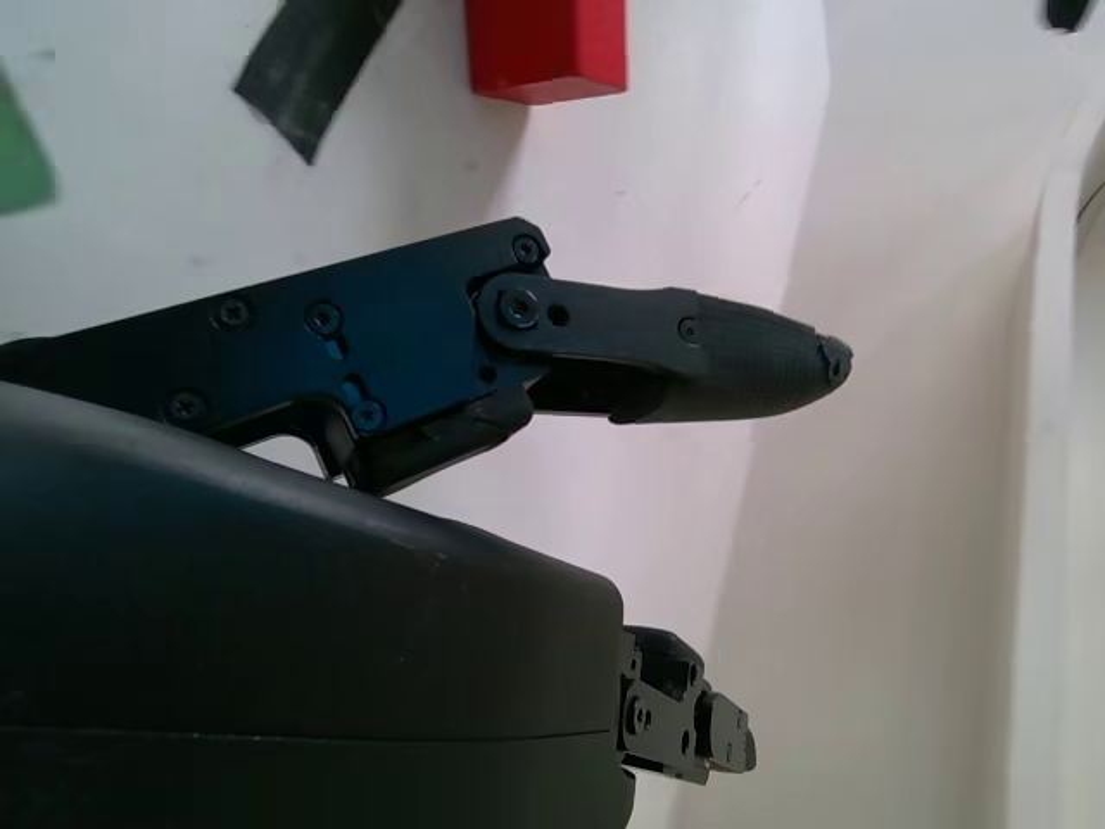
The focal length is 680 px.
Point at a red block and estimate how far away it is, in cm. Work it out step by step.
Location: (544, 49)
Endpoints: (468, 52), (627, 52)
Span in the image = 627 - 468 = 159 px
Actual span ≈ 5.8 cm
Distance from the camera = focal length × actual span / span in the image = 680 × 5.8 / 159 = 24.8 cm
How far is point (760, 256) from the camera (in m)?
0.618
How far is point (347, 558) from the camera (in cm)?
6.2
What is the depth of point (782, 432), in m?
0.919
